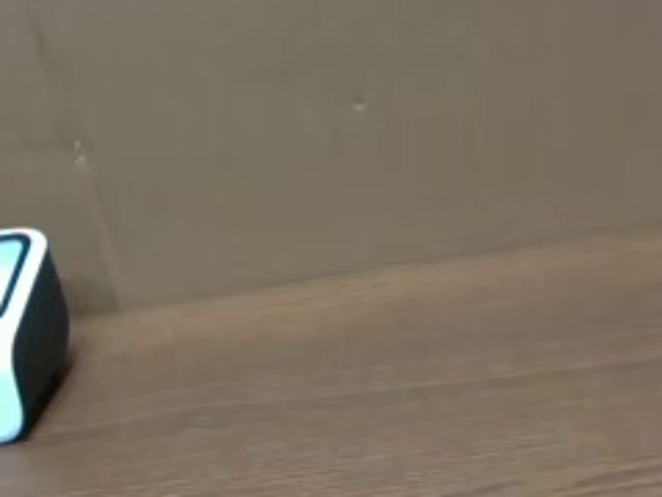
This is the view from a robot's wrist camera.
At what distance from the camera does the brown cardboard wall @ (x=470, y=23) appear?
Somewhere near 579 millimeters.

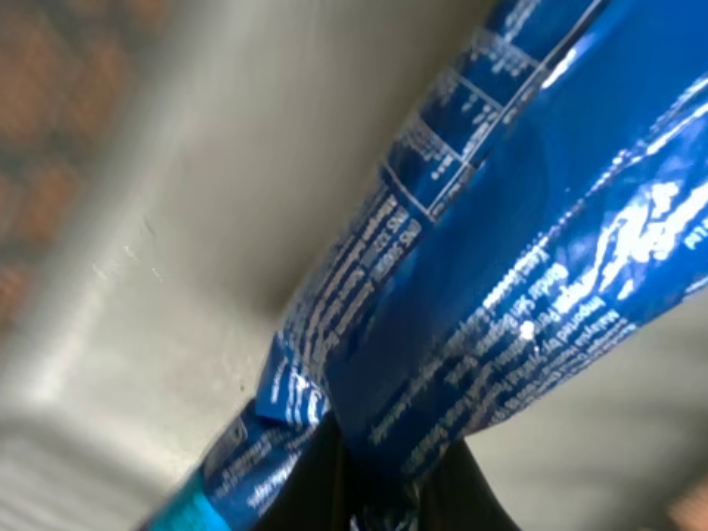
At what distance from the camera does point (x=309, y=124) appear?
Somewhere near 145 millimeters.

